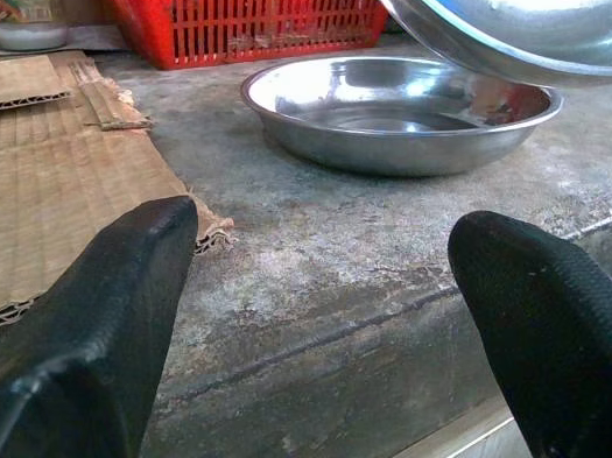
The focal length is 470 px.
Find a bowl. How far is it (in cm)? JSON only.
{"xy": [372, 114], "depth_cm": 29.6}
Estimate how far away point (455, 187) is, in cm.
21.1
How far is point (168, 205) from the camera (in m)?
0.095
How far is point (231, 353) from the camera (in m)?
0.125
